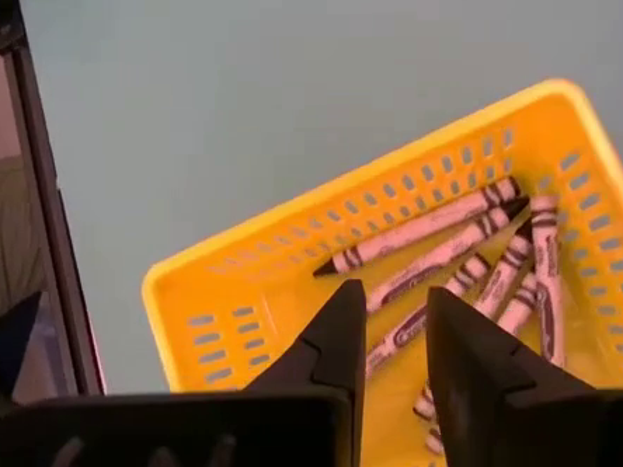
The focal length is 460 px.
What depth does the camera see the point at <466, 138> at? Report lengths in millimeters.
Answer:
Around 130 millimeters.
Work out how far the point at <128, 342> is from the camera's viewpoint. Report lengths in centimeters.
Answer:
Close to 23.2 centimeters.
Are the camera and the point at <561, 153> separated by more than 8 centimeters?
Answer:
Yep
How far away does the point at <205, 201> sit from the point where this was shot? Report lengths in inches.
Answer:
It's 8.9 inches away.
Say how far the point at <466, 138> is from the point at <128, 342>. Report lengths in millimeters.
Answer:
188 millimeters
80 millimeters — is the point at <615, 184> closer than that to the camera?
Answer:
Nope
